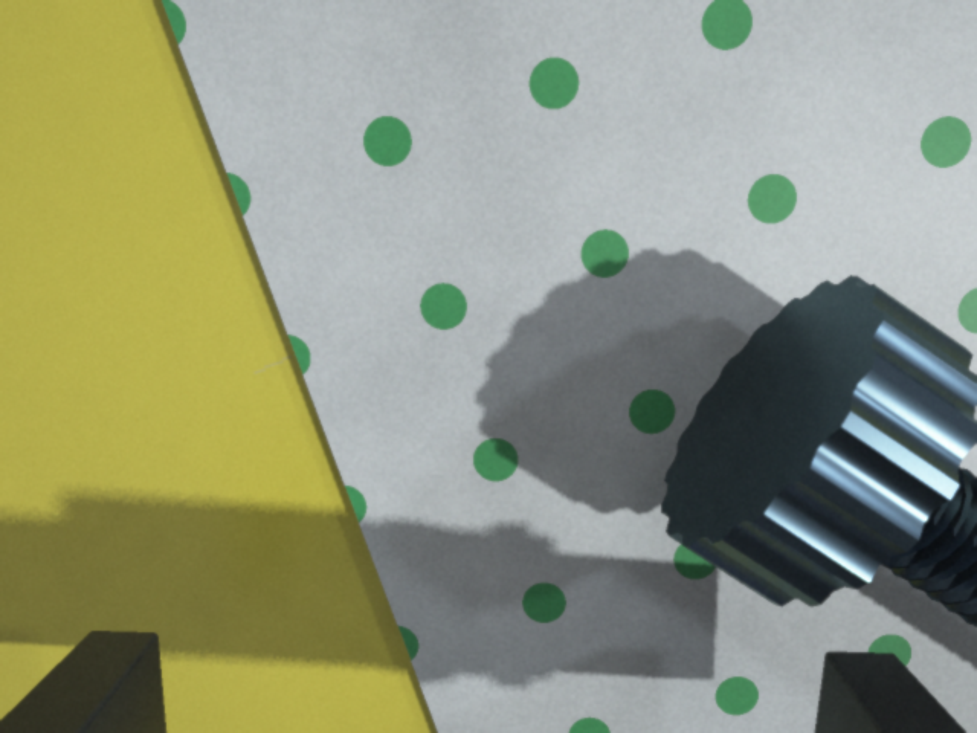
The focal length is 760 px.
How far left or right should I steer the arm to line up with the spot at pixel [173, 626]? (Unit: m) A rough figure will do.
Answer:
Left 0.05m.
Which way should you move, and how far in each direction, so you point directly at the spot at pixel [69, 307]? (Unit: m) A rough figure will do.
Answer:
Left 0.06m, up 0.05m.
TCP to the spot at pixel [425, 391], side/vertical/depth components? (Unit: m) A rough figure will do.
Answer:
Left 0.01m, up 0.04m, forward 0.02m.
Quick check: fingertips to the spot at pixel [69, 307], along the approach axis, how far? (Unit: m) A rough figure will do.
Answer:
Approx. 0.03m.
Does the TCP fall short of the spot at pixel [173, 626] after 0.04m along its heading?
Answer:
No.
